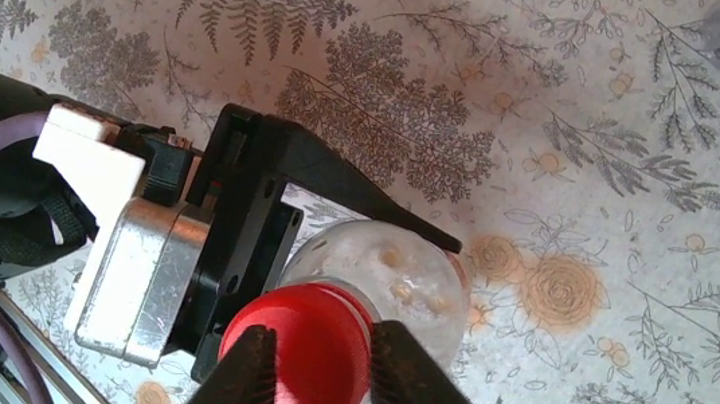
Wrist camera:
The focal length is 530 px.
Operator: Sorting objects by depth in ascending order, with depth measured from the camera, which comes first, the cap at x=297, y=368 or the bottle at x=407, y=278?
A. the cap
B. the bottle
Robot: A
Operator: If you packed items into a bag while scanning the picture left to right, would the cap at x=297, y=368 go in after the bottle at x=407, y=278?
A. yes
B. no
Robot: B
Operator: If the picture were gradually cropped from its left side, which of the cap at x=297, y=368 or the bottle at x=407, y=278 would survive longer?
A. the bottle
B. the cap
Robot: A
